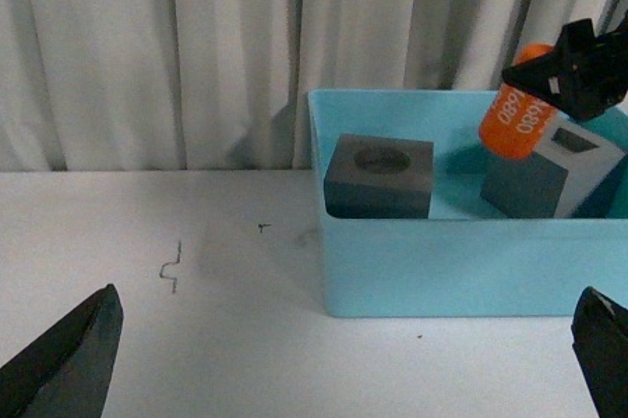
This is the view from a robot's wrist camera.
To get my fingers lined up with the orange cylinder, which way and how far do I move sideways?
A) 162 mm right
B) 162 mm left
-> A) 162 mm right
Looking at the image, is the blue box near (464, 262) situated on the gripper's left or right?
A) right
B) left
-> A) right
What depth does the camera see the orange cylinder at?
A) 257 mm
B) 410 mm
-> B) 410 mm
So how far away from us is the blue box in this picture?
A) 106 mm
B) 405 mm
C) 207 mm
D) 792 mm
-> B) 405 mm
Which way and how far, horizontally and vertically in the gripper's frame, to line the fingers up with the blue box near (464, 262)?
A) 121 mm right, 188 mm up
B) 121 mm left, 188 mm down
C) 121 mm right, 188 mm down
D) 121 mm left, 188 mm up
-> C) 121 mm right, 188 mm down
